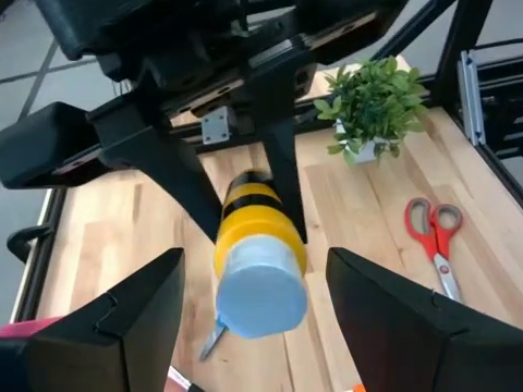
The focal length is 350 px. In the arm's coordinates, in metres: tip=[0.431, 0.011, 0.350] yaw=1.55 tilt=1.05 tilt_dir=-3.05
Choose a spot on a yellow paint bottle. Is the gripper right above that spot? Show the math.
Yellow paint bottle: pixel (259, 248)
Going straight down, the gripper lands at: (258, 261)
Gap right in the image: about 0.001 m
Gap up in the image: about 0.005 m
Image right, in the arm's axes = (cos(yaw), sin(yaw)) = (cos(1.55), sin(1.55)) = (0.021, 1.000)
Image up, in the arm's axes = (-sin(yaw), cos(yaw)) = (-1.000, 0.021)
Move = gap right * image right + gap up * image up = 0.001 * (0.021, 1.000) + 0.005 * (-1.000, 0.021) = (-0.005, 0.001) m
Goal = tip + move = (0.431, 0.011) + (-0.005, 0.001) = (0.426, 0.012) m
Length of the move = sqrt((-0.005)^2 + 0.001^2) = 0.005 m
Lined up (within 0.02 m)? 0.005 < 0.02, so yes
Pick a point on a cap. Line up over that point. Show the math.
Cap: pixel (262, 294)
Going straight down, the gripper lands at: (258, 261)
Gap right in the image: about 0.000 m
Gap up in the image: about -0.010 m
Image right, in the arm's axes = (cos(yaw), sin(yaw)) = (cos(1.55), sin(1.55)) = (0.021, 1.000)
Image up, in the arm's axes = (-sin(yaw), cos(yaw)) = (-1.000, 0.021)
Move = gap right * image right + gap up * image up = 0.000 * (0.021, 1.000) + (-0.010) * (-1.000, 0.021) = (0.010, 0.000) m
Goal = tip + move = (0.431, 0.011) + (0.010, 0.000) = (0.441, 0.011) m
Length of the move = sqrt(0.010^2 + 0.000^2) = 0.010 m
Already lined up (within 0.02 m)? 0.010 < 0.02, so yes
